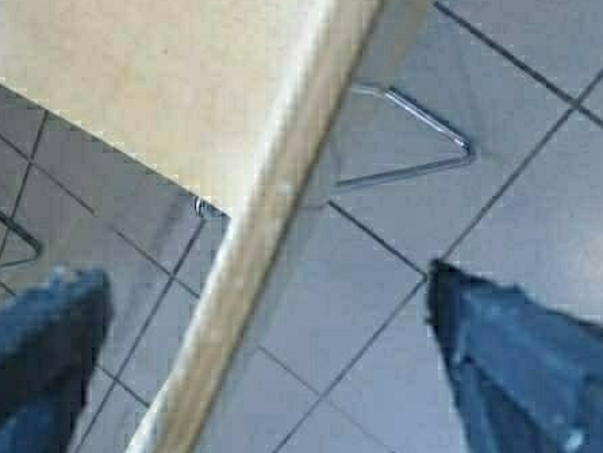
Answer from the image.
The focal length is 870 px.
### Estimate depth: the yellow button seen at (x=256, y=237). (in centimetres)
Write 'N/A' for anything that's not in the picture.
N/A

